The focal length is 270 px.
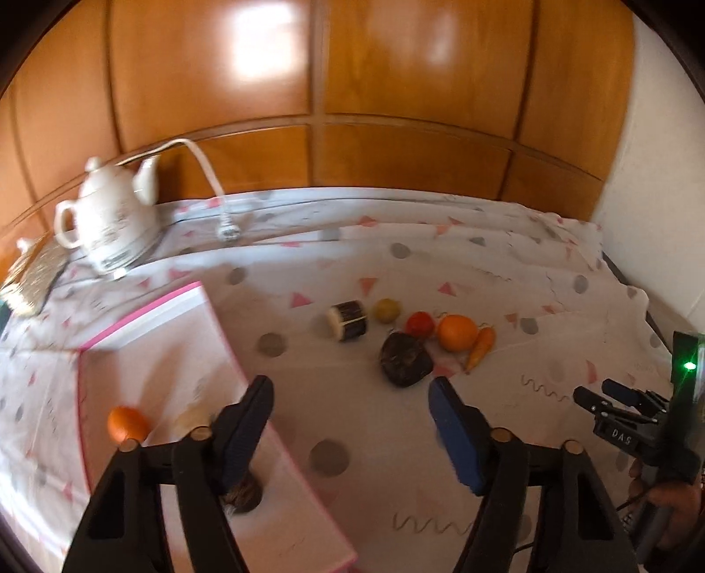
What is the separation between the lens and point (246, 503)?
138 millimetres

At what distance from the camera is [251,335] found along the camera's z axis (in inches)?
10.28

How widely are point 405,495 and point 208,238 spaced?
42.4cm

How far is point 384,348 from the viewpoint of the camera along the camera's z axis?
237mm

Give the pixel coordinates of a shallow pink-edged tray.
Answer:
(247, 375)

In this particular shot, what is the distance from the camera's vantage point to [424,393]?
9.14 inches

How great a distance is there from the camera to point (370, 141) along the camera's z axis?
15.70 inches

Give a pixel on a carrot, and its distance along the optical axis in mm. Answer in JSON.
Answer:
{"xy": [480, 346], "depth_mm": 254}

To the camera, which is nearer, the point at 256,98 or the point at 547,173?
the point at 256,98

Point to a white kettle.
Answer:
(110,221)

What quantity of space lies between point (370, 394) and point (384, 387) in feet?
0.046

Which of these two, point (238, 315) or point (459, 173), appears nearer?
point (238, 315)

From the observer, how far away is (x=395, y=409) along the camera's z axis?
0.724 feet

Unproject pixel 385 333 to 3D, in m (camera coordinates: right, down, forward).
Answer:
(0.037, 0.026, 0.278)

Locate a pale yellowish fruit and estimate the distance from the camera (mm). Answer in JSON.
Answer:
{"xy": [193, 418], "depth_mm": 172}

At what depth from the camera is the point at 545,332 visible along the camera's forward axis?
0.939ft

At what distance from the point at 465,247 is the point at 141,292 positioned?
0.482m

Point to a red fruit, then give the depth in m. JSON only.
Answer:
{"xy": [420, 324], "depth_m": 0.264}

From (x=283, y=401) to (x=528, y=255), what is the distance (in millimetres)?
434

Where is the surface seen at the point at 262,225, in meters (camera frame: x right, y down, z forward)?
(-0.139, -0.130, 0.402)

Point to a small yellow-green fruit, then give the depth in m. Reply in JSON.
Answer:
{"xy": [387, 310], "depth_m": 0.277}

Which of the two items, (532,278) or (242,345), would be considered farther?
(532,278)

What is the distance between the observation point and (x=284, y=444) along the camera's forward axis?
0.192 meters
